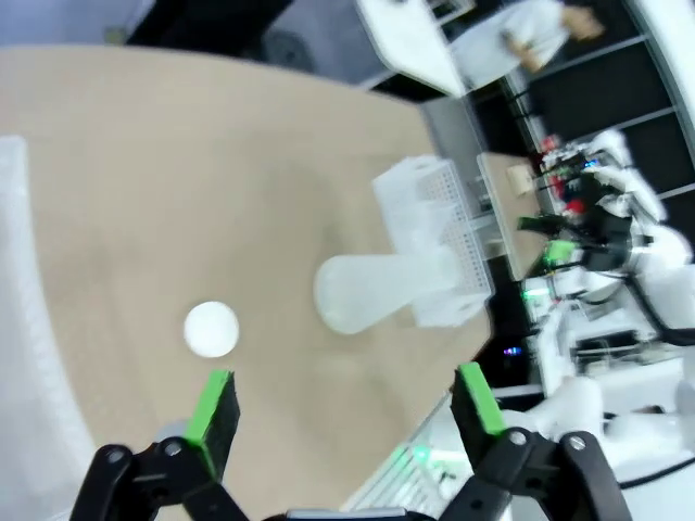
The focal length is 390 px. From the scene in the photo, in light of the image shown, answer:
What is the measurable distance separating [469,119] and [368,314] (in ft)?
13.614

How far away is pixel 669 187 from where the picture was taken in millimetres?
3043

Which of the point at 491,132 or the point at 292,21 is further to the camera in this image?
the point at 491,132

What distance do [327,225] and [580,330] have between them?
3229 mm

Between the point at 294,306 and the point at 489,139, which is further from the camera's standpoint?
the point at 489,139

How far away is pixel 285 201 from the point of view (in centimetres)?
48.6

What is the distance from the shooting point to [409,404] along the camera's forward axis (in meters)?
0.594

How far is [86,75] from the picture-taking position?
0.985ft

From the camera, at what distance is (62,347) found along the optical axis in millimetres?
249

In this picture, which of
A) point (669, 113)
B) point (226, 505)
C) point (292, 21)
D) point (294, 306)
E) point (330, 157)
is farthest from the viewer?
point (669, 113)

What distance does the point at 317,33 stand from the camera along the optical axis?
2156mm

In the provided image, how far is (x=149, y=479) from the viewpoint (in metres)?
0.083

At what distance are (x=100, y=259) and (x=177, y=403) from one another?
144 millimetres

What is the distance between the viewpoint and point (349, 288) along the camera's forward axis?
473 millimetres

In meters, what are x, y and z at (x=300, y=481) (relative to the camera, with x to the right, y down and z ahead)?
(-0.052, 0.242, 0.397)

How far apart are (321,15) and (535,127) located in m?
2.590

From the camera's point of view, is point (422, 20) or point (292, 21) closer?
point (422, 20)

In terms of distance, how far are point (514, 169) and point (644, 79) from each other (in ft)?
8.127

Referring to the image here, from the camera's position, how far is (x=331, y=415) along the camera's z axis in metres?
0.461

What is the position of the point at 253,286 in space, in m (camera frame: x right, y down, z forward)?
(-0.101, 0.020, 0.419)

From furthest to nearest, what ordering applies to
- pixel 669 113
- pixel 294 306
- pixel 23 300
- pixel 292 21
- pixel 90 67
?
1. pixel 669 113
2. pixel 292 21
3. pixel 294 306
4. pixel 90 67
5. pixel 23 300

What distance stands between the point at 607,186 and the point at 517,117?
371.8 centimetres

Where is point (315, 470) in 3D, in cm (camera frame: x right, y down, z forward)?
(-3.6, 23.8, 41.8)
